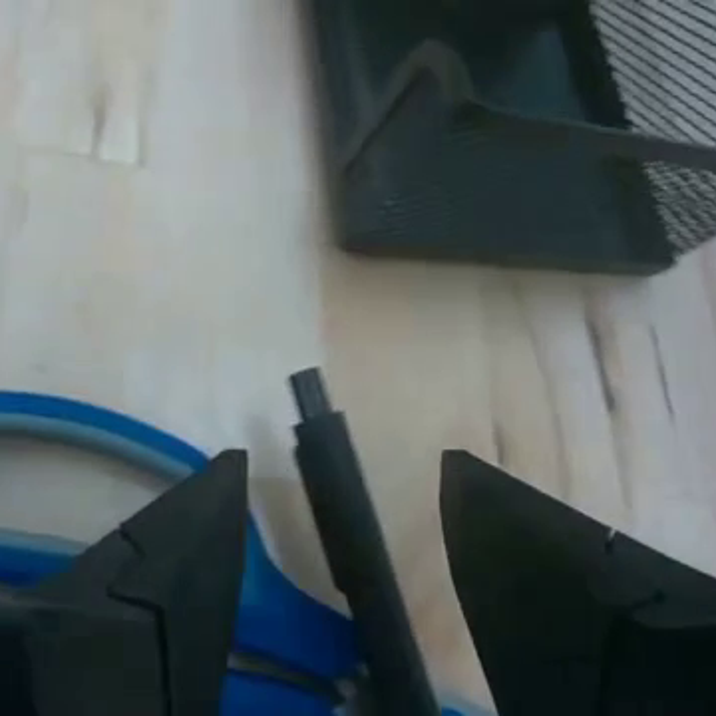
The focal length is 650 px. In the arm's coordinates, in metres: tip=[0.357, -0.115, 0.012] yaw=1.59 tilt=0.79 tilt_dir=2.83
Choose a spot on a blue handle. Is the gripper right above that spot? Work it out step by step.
Blue handle: pixel (293, 629)
Where the gripper would land: (325, 481)
Gap right in the picture ≈ -0.004 m
Gap up in the picture ≈ -0.025 m
Picture right, in the arm's axes = (cos(yaw), sin(yaw)) = (cos(1.59), sin(1.59)) = (-0.019, 1.000)
Picture up, in the arm's axes = (-sin(yaw), cos(yaw)) = (-1.000, -0.019)
Move = gap right * picture right + gap up * picture up = -0.004 * (-0.019, 1.000) + (-0.025) * (-1.000, -0.019) = (0.025, -0.004) m
Target = tip + move = (0.357, -0.115) + (0.025, -0.004) = (0.382, -0.119) m
Length of the move = sqrt(0.025^2 + (-0.004)^2) = 0.025 m
Lined up (within 0.02 m)? 0.025 >= 0.02, so no
